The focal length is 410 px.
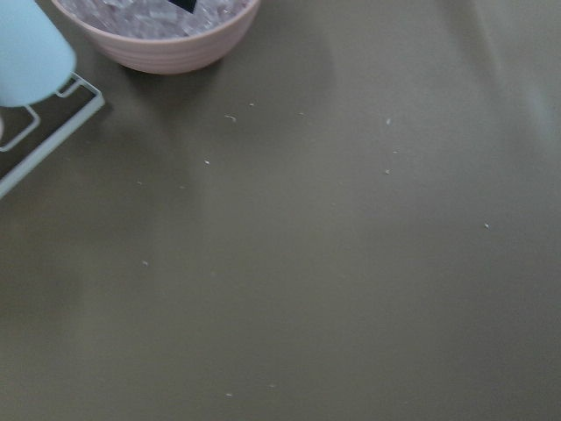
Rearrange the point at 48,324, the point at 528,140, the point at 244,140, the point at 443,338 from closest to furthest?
the point at 48,324 < the point at 443,338 < the point at 244,140 < the point at 528,140

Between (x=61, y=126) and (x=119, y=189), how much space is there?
8.4 centimetres

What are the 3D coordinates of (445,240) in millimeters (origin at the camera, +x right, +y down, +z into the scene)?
(161, 27, 398)

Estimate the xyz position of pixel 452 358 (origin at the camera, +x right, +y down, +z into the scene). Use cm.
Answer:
(15.3, 12.9, 36.2)

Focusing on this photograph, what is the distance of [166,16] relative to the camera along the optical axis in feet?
1.253

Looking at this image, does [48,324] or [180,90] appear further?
[180,90]

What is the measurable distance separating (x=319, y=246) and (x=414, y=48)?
266mm

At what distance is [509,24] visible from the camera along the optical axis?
1.648ft

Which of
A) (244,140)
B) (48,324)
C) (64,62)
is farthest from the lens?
(244,140)

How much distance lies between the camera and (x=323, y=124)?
0.422 m

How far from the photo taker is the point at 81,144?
384 mm

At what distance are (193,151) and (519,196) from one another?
0.337 meters

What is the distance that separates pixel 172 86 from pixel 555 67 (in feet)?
1.476

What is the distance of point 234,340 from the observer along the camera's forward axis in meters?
0.343

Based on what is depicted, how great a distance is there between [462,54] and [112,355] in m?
0.483

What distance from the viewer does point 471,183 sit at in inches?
16.61

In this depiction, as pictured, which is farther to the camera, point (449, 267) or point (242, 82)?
point (242, 82)

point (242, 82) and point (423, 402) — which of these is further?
point (242, 82)

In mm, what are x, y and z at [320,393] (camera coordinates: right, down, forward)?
(33, 150, 338)

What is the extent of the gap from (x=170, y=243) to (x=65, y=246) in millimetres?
88

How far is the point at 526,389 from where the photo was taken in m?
0.362

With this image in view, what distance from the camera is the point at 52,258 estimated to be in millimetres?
347

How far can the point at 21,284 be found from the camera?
13.27 inches
